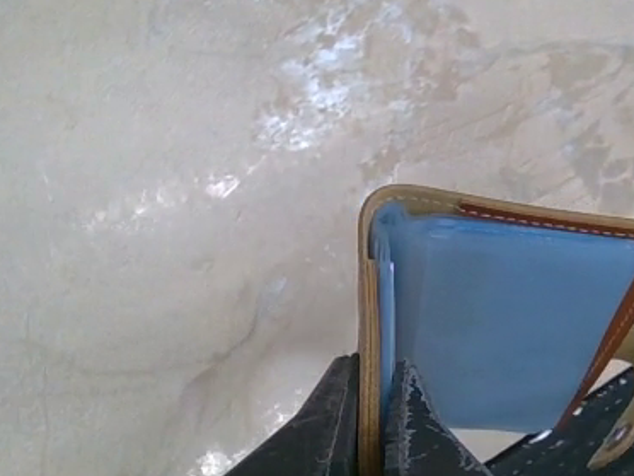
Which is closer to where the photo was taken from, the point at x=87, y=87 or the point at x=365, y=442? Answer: The point at x=365, y=442
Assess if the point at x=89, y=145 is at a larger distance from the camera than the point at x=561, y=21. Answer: Nope
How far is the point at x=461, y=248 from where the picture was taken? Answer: 15.8 cm
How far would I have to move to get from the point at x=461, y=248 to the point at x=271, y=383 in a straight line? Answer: 15.2 cm
